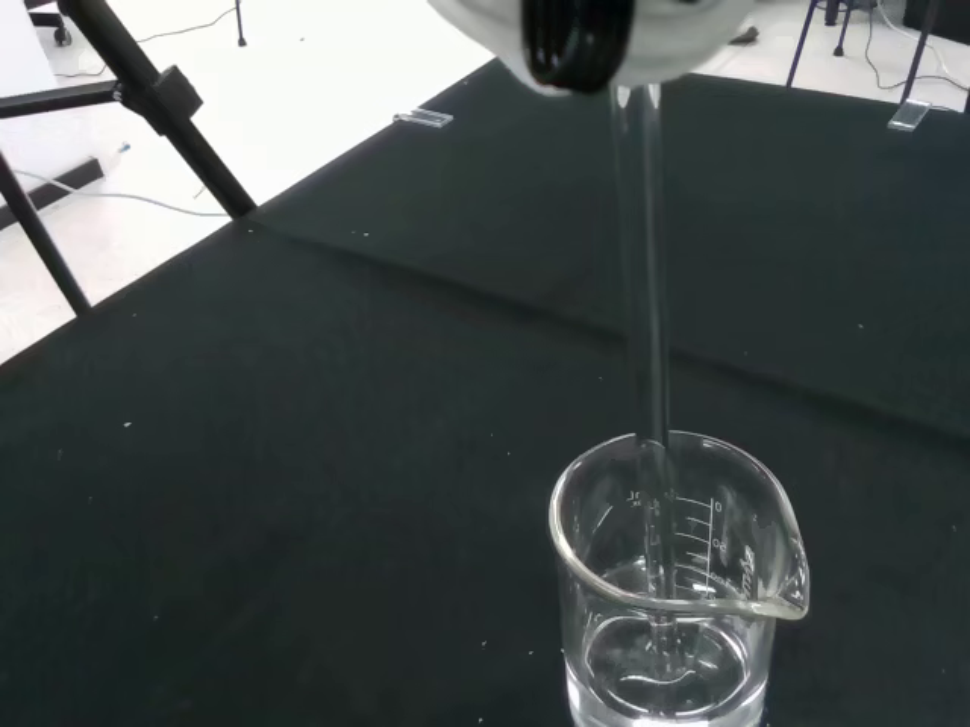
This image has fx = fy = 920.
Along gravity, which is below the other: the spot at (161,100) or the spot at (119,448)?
the spot at (119,448)

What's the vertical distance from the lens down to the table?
approx. 29.8 cm

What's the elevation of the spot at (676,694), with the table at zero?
approx. 4.4 cm

